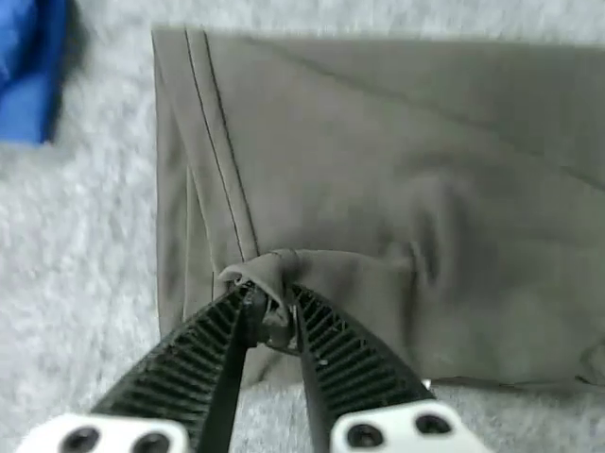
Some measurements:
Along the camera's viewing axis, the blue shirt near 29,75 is 16.1 cm out.
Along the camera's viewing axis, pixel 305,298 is 11.7 cm out.
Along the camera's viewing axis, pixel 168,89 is 17.2 cm out.
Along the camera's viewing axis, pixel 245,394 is 16.8 cm out.
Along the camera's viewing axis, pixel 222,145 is 16.6 cm out.
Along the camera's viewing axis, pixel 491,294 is 16.5 cm out.
